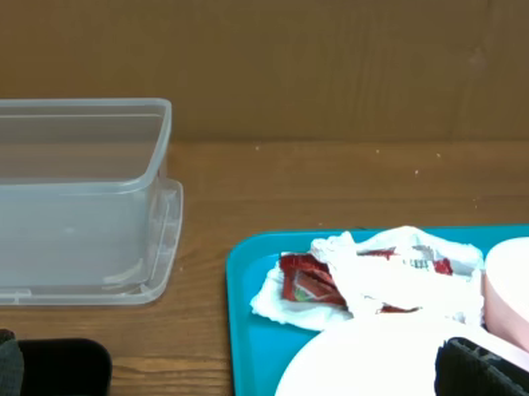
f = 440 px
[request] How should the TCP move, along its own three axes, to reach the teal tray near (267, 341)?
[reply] 1.0 inches to the right, 5.9 inches down, 6.2 inches forward
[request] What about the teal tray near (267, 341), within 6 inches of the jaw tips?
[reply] no
